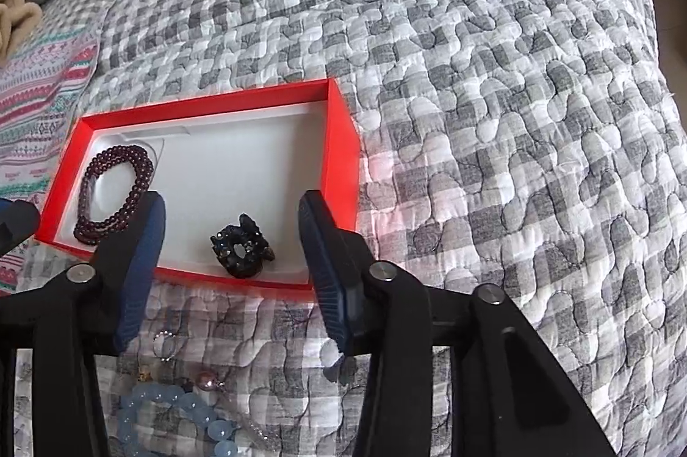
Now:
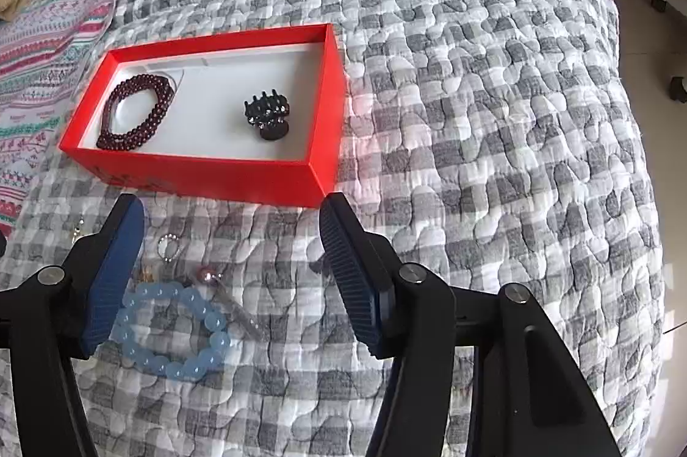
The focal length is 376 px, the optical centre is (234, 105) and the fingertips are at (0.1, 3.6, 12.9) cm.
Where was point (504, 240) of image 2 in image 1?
[552, 326]
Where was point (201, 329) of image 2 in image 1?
[206, 436]
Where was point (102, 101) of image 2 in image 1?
[77, 179]
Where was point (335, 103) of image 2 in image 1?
[346, 169]
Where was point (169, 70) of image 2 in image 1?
[148, 139]
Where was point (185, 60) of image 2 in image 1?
[163, 127]
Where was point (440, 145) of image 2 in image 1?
[478, 214]
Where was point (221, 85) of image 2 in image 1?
[206, 157]
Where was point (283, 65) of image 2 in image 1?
[278, 132]
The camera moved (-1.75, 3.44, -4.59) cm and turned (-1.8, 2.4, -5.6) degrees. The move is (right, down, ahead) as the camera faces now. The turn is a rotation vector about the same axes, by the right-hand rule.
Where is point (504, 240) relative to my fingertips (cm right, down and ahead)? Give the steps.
Same point in image 1: (552, 326)
Lens distortion: too large to triangulate
Depth by eye ≈ 15.0 cm
Right of the camera ≈ 14.2 cm
Down from the camera ≈ 7.1 cm
From the fingertips = (right, down, depth) - fingertips = (14.2, 7.1, 15.0) - (0.1, 3.6, 12.9) = (14.1, 3.5, 2.1) cm
Would closing now pinch that exact spot? no
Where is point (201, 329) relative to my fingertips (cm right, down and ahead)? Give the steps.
Same point in image 1: (206, 436)
Lens distortion: too large to triangulate
Depth by eye ≈ 18.6 cm
Right of the camera ≈ -1.9 cm
Down from the camera ≈ 12.7 cm
From the fingertips = (right, down, depth) - fingertips = (-1.9, 12.7, 18.6) - (0.1, 3.6, 12.9) = (-2.0, 9.1, 5.7) cm
Would closing now pinch that exact spot? no
